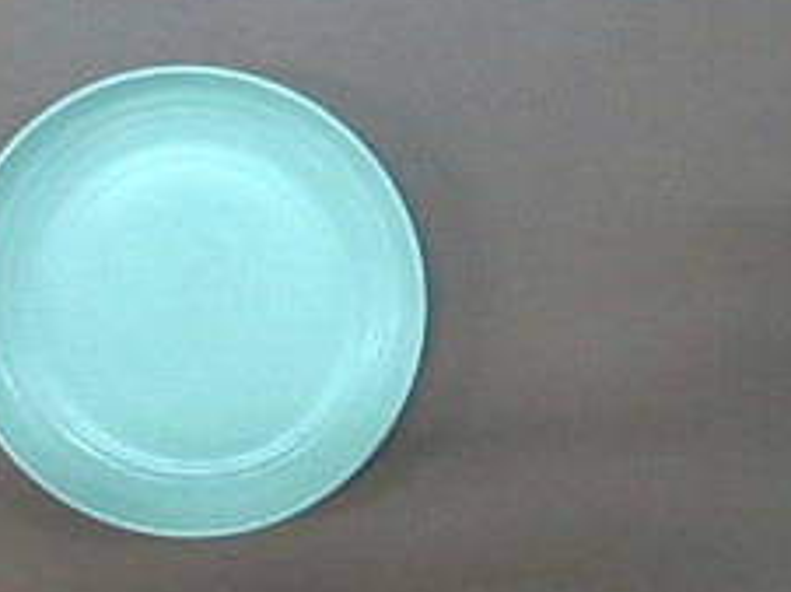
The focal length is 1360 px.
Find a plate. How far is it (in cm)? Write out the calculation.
Position in the image: (187, 267)
Edge pixels: (189, 68), (189, 534)
Apparent span = 534 − 68 = 466 px
Real span ≈ 19.7 cm
Distance from the camera = focal length × real span ÷ apparent span = 1360 × 19.7 ÷ 466 = 57.5 cm
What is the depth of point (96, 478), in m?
0.587
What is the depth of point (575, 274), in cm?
57.8
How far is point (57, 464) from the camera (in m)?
0.586
